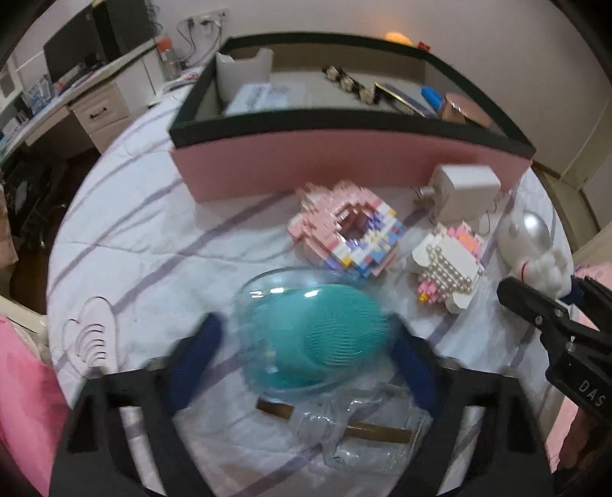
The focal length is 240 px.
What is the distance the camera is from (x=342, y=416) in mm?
81

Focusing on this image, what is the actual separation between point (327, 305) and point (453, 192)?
0.334 ft

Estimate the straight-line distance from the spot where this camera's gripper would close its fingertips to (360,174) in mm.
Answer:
93

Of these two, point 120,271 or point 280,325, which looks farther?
point 120,271

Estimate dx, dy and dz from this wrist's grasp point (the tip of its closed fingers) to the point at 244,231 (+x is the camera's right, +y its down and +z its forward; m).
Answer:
(-0.032, -0.047, 0.003)

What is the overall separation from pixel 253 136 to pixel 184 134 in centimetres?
3.7

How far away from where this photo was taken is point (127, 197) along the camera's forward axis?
5.78 inches

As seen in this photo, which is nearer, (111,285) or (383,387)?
(383,387)

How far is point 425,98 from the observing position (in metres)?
0.218

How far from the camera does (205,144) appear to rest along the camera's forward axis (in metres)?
0.108

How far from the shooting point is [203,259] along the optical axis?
0.125 meters

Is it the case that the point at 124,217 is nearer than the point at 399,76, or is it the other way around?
the point at 124,217

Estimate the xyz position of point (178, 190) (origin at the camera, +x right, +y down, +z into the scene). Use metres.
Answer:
(-0.087, -0.044, 0.149)

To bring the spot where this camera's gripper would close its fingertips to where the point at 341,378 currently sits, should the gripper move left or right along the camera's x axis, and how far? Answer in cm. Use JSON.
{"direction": "right", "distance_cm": 1.7}

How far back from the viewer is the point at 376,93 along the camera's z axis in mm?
196

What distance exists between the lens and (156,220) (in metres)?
0.137

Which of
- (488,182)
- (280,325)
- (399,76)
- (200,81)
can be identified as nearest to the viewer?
(280,325)

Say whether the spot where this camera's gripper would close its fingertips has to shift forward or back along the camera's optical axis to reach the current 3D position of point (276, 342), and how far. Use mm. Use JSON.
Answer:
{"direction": "back", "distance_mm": 46}

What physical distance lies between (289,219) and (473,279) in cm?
11.2

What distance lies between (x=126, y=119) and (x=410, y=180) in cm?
110.0

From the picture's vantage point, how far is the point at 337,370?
0.082 meters

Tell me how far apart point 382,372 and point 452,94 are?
0.688 ft

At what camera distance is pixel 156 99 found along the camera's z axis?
78.1cm

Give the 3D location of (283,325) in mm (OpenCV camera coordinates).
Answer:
(-6, 28, 86)

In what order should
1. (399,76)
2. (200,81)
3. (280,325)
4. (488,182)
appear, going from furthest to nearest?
(399,76) > (200,81) > (488,182) > (280,325)

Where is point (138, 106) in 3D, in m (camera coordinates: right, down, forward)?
(-0.716, -0.642, 0.711)

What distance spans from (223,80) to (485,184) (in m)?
0.227
